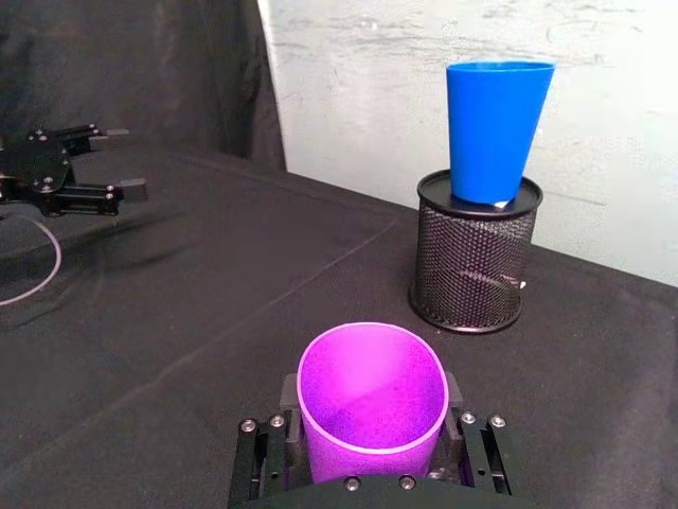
Q1. How far away does point (304, 92) sit from the point where this was shot?
A1. 94.5 centimeters

Q2. the depth at point (262, 267)?
A2. 40.1 centimeters

Q3. From this vantage point, how far off is point (289, 38)?
A3. 90.8 centimeters

Q4. How much distance lies between point (28, 471) and point (304, 92), point to point?
A4. 87.3 centimeters

Q5. What is the distance between point (138, 405) and point (289, 38), measured point to point?
A5. 86.1 centimeters

